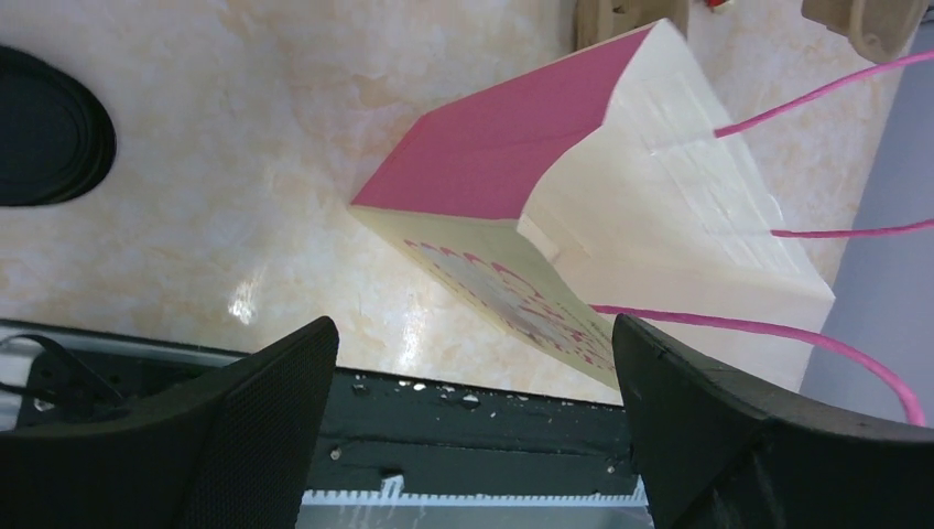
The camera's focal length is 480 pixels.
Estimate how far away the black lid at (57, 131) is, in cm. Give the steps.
Real span: about 7.9 cm
Opposite edges: (57, 71), (57, 202)
Apparent span = 202 - 71 = 131 px
Depth = focal length * real span / apparent span = 480 * 7.9 / 131 = 28.9 cm
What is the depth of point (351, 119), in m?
0.41
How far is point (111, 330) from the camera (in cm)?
35.5
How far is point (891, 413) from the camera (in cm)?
71.2
